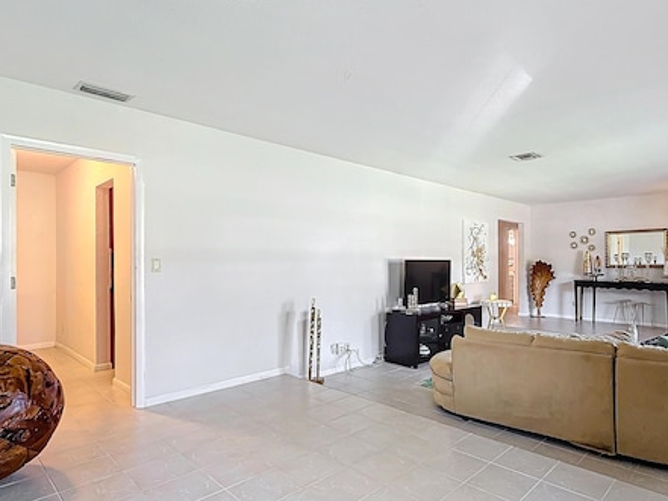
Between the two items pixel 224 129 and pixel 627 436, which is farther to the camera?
pixel 224 129

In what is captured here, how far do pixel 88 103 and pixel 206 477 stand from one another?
2.72 meters

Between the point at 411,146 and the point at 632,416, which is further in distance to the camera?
the point at 411,146

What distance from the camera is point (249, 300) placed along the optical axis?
433 cm

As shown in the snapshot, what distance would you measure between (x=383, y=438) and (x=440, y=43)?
243cm

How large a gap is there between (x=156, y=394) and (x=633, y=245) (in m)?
8.04

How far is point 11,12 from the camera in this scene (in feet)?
7.37

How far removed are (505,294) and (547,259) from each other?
1.07m

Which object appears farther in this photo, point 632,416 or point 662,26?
point 632,416

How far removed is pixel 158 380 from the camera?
12.3ft

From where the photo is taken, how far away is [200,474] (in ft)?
8.31

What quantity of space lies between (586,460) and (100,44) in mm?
3719

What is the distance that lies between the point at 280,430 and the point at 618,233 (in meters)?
7.53

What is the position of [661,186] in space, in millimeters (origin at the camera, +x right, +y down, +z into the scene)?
(4994, -970, 6818)

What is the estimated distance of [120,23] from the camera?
232 centimetres

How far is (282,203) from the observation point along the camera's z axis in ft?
15.1

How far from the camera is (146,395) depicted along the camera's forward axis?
3.67 meters

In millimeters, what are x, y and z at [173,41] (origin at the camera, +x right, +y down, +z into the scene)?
(-861, -1123, 2495)

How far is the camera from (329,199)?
16.5 feet

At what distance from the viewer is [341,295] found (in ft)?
16.9

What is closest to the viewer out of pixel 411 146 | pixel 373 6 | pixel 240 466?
pixel 373 6

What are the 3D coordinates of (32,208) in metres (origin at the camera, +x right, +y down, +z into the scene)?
(-3.98, -0.56, 6.14)

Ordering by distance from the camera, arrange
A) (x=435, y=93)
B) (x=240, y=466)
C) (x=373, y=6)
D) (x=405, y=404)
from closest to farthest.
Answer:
(x=373, y=6) → (x=240, y=466) → (x=435, y=93) → (x=405, y=404)
